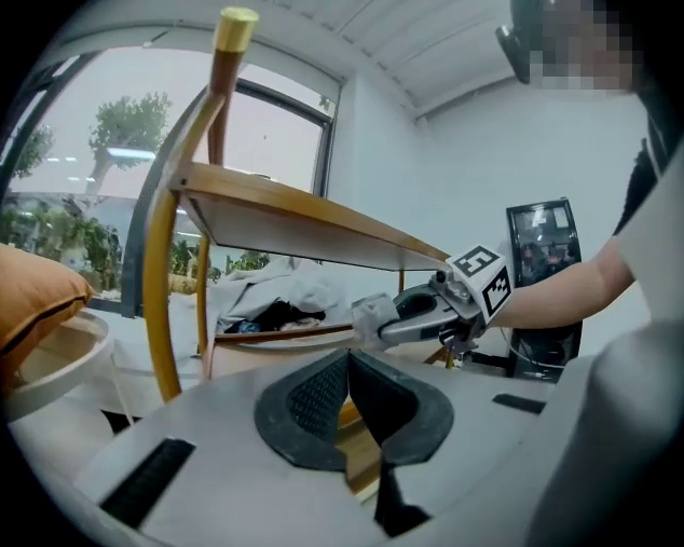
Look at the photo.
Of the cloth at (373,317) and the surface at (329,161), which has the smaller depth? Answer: the cloth at (373,317)
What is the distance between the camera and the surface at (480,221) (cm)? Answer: roughly 102.3 cm
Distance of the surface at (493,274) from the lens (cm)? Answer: roughly 15.1 cm
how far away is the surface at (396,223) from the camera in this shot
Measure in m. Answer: roughly 0.934 m
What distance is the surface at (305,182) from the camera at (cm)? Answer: roughly 94.6 cm
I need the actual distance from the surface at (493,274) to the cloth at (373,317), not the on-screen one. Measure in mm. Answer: roughly 157 mm
